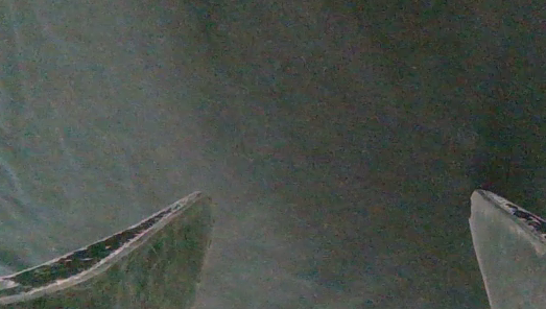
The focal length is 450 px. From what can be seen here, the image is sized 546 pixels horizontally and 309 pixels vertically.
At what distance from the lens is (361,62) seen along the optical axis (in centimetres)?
14.3

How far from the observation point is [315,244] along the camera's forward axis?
19.4 cm

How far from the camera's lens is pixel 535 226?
0.325 ft

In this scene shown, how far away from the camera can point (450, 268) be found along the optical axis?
0.532 feet

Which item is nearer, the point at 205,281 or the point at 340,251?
the point at 340,251

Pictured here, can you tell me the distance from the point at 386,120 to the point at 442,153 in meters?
0.02

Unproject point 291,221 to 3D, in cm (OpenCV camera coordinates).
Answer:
(0.9, 2.9, 19.5)

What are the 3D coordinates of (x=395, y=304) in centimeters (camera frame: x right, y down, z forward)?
(5.2, 6.4, 18.6)

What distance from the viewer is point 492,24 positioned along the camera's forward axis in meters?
0.12

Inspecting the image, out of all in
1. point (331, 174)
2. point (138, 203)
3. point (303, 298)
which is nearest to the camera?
point (331, 174)

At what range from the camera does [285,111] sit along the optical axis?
169mm

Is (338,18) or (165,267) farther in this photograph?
(338,18)

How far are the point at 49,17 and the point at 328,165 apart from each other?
0.14 metres

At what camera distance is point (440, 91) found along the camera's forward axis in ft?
0.44

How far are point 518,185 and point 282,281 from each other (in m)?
0.12

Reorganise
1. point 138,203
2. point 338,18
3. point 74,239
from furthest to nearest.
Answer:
point 74,239, point 138,203, point 338,18

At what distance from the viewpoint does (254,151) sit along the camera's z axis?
0.613 feet

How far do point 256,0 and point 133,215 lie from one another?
0.15 metres

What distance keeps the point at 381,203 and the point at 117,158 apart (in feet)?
0.46

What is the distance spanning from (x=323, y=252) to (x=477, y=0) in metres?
0.12

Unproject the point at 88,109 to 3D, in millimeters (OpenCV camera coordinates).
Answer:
(-88, -22, 232)

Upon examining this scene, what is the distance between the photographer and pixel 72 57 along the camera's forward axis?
219 mm

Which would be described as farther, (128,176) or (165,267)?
(128,176)
